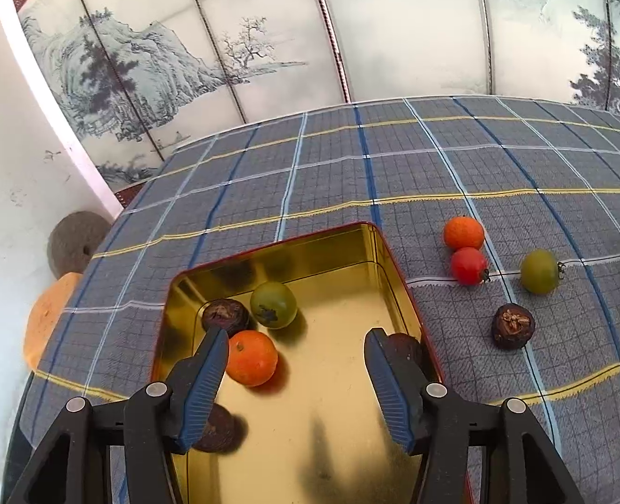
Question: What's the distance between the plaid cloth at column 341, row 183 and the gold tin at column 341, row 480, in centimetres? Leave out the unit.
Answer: 30.4

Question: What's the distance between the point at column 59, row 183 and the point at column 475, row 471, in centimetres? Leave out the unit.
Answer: 186.4

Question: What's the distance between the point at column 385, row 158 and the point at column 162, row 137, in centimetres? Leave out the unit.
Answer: 120.8

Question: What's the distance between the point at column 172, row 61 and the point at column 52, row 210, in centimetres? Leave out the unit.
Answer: 100.7

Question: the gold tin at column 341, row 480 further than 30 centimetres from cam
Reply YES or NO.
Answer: NO.

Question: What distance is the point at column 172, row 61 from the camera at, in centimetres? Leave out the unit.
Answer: 90.1

